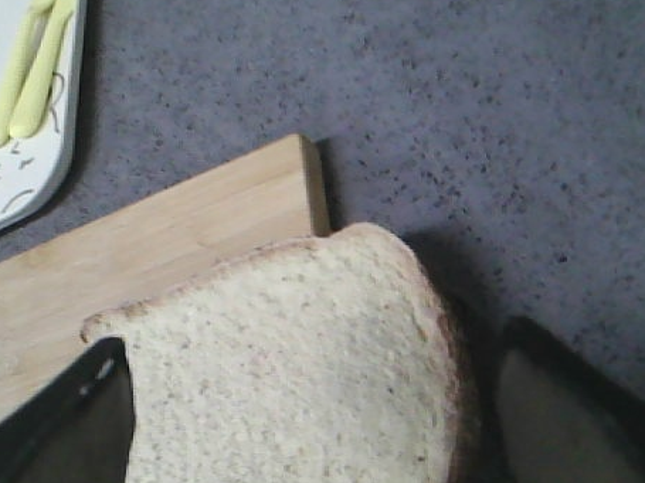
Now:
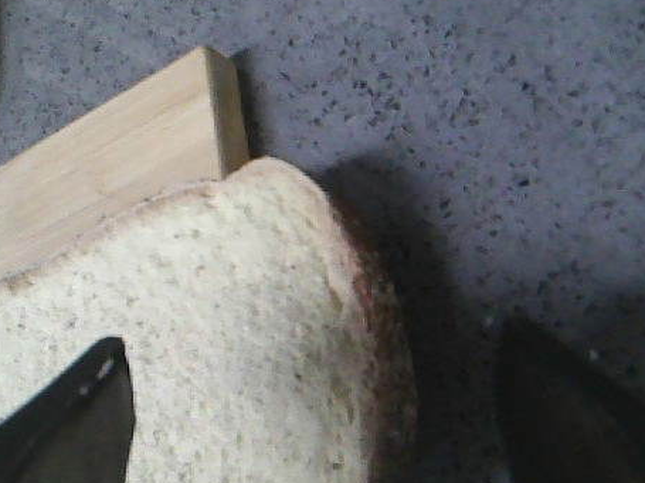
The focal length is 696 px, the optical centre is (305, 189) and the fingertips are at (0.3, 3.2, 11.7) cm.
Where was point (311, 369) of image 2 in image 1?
[401, 385]
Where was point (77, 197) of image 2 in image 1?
[178, 246]
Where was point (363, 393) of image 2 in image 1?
[445, 403]
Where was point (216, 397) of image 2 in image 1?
[318, 405]
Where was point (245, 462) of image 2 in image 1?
[345, 456]
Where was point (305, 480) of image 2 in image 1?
[395, 470]
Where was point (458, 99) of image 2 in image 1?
[509, 192]
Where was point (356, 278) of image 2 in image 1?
[440, 317]
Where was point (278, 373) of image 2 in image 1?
[373, 387]
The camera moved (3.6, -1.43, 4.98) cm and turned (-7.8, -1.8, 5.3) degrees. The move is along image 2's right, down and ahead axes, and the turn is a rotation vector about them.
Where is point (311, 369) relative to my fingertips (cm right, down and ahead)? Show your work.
Match in image 1: (401, 385)
Lens distortion: small
Without the rotation = (401, 385) rotated by (7.8, 1.8, -5.3) degrees = (433, 276)
Parallax in x = 433 - 311 = 122 px
Pixels from centre = 433 - 305 = 128 px
Depth = (focal length × move right - pixels from centre × move ahead) / parallax = (696 × 3.6 - 128 × 4.98) / 122 = (2505.6 - 637.44) / 122 = 1868.16 / 122 = 15.3 cm
Right of the camera = (x - centre x) × depth / focal length = (311 - 305) × 15.3 / 696 = 0.1 cm
Down from the camera = (y - centre y) × depth / focal length = (369 - 189) × 15.3 / 696 = 4.0 cm
Offset = (right, down, depth) - fingertips = (0.1, 4.0, 15.3) - (0.3, 3.2, 11.7) = (-0.2, 0.8, 3.6) cm
Between the fingers? no
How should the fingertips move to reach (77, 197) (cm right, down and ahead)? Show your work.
Match in image 1: (178, 246)
Lens distortion: small
Without the rotation = (178, 246) rotated by (7.8, 1.8, -5.3) degrees = (202, 162)
Parallax in x = 202 - 77 = 125 px
Pixels from centre = 202 - 305 = -103 px
Depth = (focal length × move right - pixels from centre × move ahead) / parallax = (696 × 3.6 - (-103) × 4.98) / 125 = (2505.6 - (-512.94)) / 125 = 3018.54 / 125 = 24.1 cm
Right of the camera = (x - centre x) × depth / focal length = (77 - 305) × 24.1 / 696 = -7.9 cm
Down from the camera = (y - centre y) × depth / focal length = (197 - 189) × 24.1 / 696 = 0.3 cm
Offset = (right, down, depth) - fingertips = (-7.9, 0.3, 24.1) - (0.3, 3.2, 11.7) = (-8.2, -2.9, 12.4) cm
Between the fingers? no
